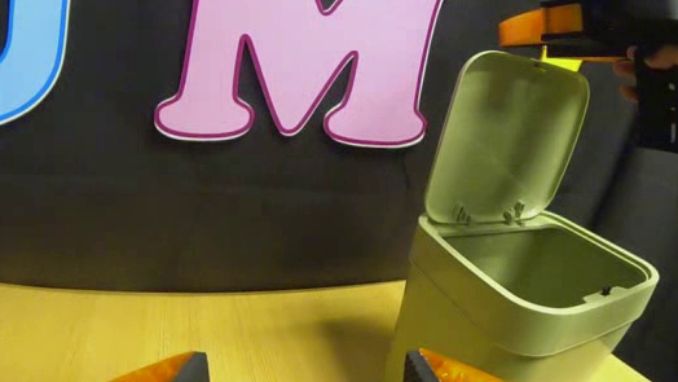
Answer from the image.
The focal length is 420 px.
[request] Depth estimate for the pale green plastic bin seen at (516,307), please.
[reply] around 26 cm
[request] Find the distance between the spot at (30,0) and the camera.
[reply] around 30 cm
[request] From where the camera is, is the spot at (144,29) the more distant one compared to the spot at (582,159)?
[reply] no
[request] does the spot at (223,201) sit further than 70 cm away from the lens
[reply] no
[request] depth of the spot at (1,136)
[reply] around 37 cm
[request] Work out which of the spot at (250,166) and the spot at (201,285) is closer to the camera.
[reply] the spot at (250,166)
[request] Roughly how far is the pale green plastic bin seen at (516,307) from the spot at (1,136) in the actual scene?
[reply] around 56 cm
[request] In the actual world, the spot at (250,166) is how far from the spot at (582,159)?
[reply] around 64 cm
